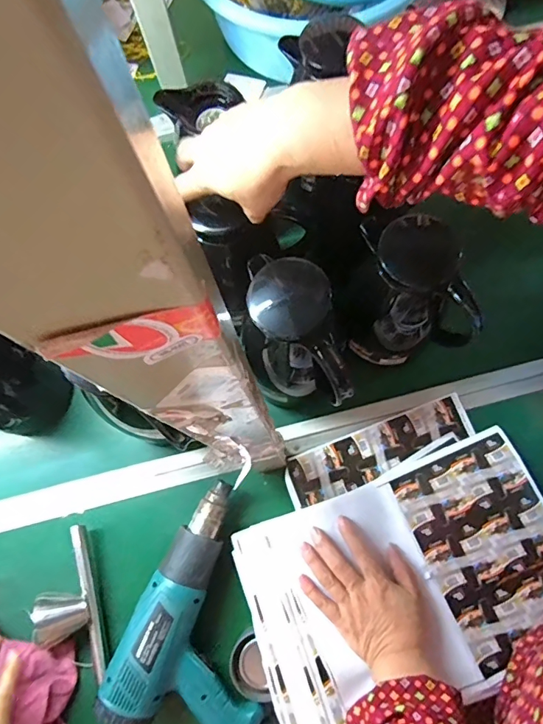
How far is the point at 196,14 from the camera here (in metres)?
0.852

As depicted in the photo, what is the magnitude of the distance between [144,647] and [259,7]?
2.780 ft

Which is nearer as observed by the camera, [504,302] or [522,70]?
[522,70]

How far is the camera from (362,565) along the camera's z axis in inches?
19.77

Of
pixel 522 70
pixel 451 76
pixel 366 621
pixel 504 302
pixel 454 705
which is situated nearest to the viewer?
pixel 522 70

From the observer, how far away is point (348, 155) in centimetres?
31.3

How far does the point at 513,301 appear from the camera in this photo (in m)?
0.605

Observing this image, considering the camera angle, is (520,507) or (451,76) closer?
(451,76)

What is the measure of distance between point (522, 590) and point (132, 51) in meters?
1.017

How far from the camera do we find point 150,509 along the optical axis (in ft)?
1.995

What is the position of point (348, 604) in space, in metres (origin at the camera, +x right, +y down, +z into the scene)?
(0.087, 0.273, 0.491)

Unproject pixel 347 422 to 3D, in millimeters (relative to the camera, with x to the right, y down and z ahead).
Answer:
(105, 85, 617)

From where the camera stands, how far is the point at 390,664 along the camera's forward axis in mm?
463

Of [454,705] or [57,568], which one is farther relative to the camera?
[57,568]

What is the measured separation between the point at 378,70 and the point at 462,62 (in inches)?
1.91

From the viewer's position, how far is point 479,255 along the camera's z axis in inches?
23.43

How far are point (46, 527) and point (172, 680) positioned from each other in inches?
9.84

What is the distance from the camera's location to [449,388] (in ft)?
2.045

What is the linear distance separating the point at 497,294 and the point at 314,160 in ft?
1.298

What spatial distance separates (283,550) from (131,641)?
0.194 meters

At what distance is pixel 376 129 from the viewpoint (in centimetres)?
27.9

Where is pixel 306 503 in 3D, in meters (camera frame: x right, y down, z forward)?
(0.046, 0.186, 0.582)

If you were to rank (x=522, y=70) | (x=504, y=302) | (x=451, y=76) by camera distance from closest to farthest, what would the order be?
(x=522, y=70), (x=451, y=76), (x=504, y=302)
